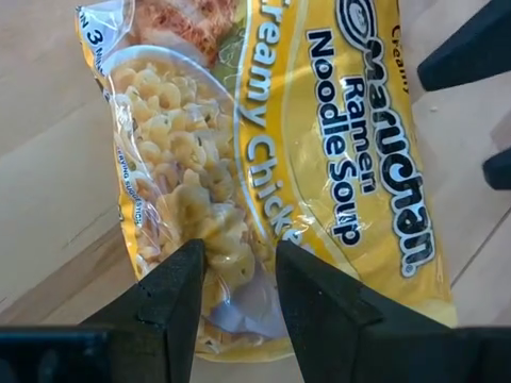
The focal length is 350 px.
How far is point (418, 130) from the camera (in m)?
0.14
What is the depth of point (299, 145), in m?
0.10
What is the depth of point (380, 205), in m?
0.10
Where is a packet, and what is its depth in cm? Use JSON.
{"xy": [254, 86], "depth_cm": 9.3}
